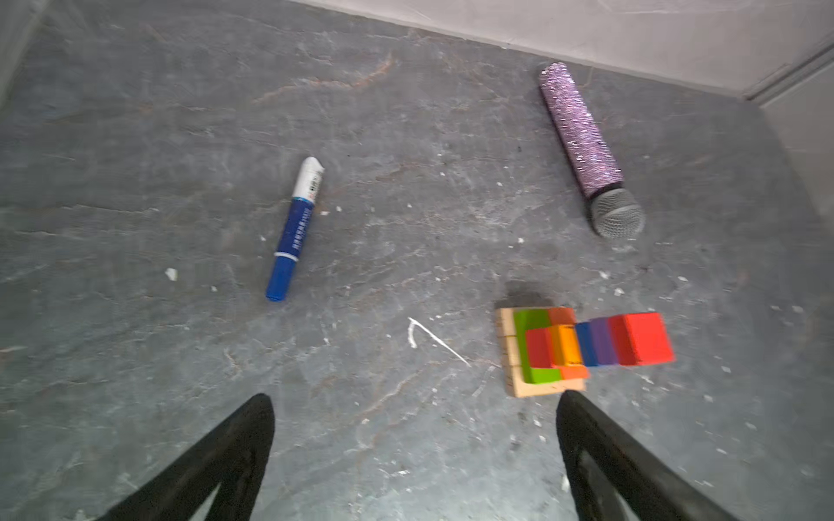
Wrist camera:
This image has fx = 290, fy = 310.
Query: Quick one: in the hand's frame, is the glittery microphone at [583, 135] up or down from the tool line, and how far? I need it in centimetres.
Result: Up 4.0 centimetres
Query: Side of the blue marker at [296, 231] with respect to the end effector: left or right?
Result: Left
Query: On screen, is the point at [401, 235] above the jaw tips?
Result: Yes
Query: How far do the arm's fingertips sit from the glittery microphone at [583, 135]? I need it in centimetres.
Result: 38.7 centimetres
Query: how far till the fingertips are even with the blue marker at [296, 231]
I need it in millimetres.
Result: 174 millimetres
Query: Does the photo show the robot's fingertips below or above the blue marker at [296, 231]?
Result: Below
